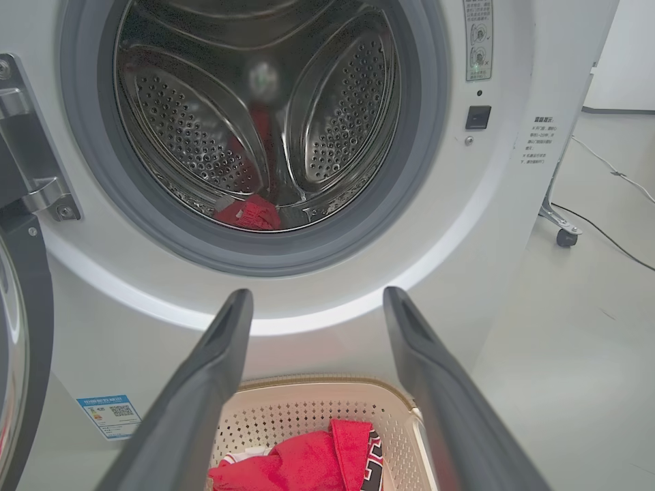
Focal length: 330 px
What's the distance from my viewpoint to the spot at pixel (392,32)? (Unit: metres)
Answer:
approximately 0.28 meters
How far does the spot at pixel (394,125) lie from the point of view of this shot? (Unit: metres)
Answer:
approximately 0.32 meters
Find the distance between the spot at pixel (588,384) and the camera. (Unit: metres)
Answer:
approximately 0.65 meters
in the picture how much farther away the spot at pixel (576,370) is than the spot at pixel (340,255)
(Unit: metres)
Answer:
approximately 0.32 meters
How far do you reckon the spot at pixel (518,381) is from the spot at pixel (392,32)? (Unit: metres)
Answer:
approximately 0.63 meters
